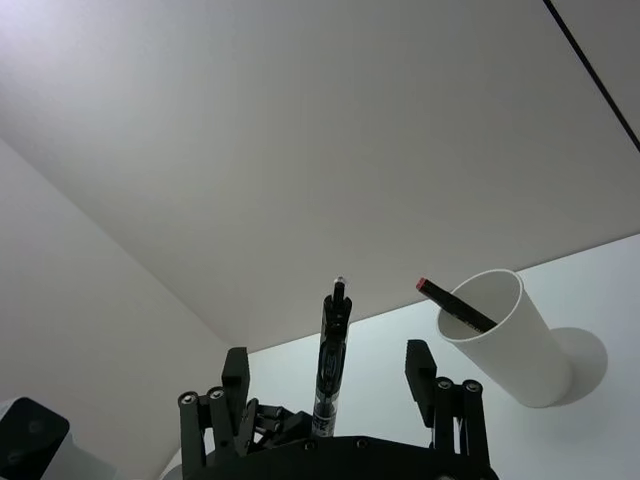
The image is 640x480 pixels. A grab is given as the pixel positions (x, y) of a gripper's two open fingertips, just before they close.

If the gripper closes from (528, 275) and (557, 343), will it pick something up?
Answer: No

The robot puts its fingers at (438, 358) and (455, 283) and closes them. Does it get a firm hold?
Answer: Yes

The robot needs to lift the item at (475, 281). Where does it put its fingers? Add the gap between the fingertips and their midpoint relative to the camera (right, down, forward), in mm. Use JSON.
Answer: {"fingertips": [[447, 289], [457, 355]], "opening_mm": 84, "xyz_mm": [127, 74, 369]}

